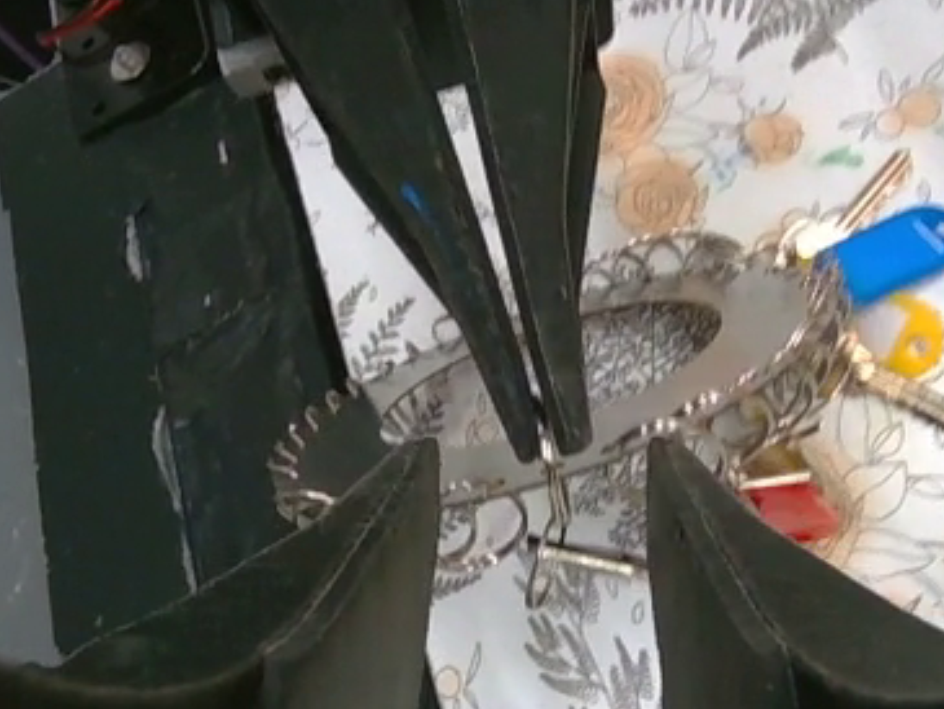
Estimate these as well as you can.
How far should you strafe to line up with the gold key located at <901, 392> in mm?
95 to the right
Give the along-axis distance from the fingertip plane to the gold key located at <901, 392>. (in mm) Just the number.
81
